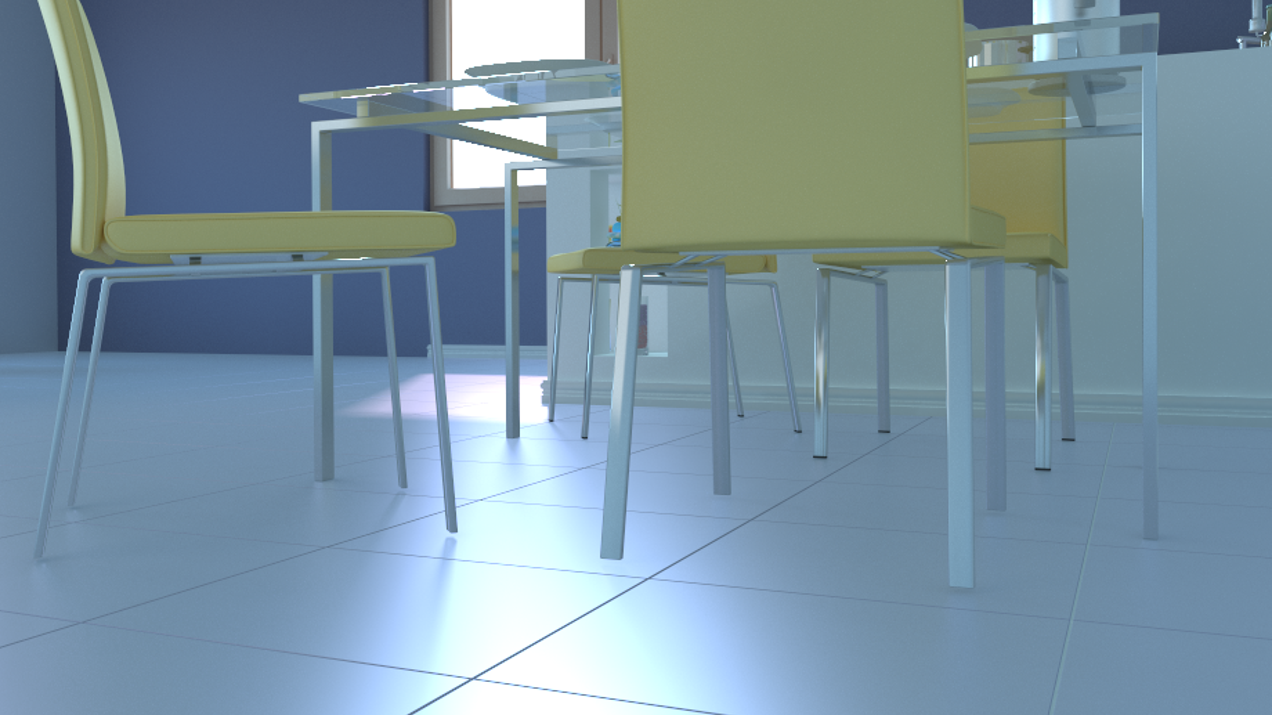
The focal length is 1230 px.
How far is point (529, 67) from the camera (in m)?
1.811
